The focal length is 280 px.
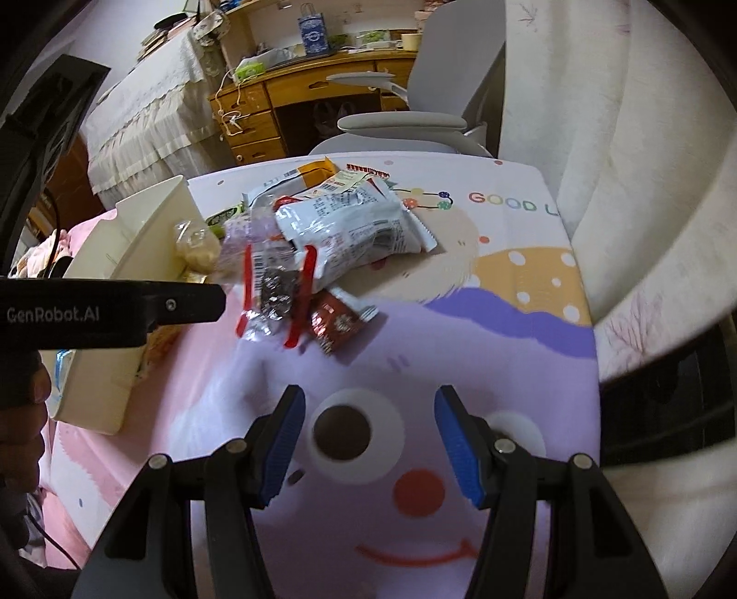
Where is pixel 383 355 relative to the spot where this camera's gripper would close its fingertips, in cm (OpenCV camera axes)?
(0.9, -0.9, 7.3)

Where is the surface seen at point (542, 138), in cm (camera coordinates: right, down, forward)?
(25.8, -26.7, 30.0)

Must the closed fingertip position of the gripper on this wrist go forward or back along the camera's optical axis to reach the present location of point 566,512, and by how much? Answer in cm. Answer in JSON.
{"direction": "back", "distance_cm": 8.4}

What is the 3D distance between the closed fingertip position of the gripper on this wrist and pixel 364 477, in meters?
0.074

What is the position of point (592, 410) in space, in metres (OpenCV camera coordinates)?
(0.167, 0.070, 0.154)

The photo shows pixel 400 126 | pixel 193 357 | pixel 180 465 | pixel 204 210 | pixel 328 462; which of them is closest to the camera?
pixel 180 465

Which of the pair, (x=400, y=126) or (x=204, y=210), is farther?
(x=400, y=126)

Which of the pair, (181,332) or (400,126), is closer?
(181,332)

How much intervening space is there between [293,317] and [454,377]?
0.407 ft

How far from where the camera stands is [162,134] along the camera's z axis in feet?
3.094

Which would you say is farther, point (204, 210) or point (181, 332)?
point (204, 210)

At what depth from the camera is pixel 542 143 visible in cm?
30.6

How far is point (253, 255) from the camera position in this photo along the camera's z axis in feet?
0.765

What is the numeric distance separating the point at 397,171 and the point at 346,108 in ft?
4.170

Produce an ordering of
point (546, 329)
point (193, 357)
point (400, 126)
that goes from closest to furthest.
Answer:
point (546, 329) < point (193, 357) < point (400, 126)

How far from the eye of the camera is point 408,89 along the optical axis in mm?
679

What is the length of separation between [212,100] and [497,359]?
1.502 metres

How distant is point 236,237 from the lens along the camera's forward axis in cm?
23.6

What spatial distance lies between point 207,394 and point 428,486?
0.609ft

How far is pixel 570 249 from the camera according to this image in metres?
0.230

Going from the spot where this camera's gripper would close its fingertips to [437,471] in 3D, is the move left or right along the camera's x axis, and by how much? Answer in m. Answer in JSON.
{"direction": "right", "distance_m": 0.042}

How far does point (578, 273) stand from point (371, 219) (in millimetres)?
201

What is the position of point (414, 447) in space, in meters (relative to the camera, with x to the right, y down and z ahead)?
(0.029, 0.084, 0.167)

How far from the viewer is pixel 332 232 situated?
208mm

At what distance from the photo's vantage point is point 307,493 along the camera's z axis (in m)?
0.158

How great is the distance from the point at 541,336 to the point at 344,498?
185 millimetres

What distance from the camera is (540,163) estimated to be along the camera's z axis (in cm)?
33.0
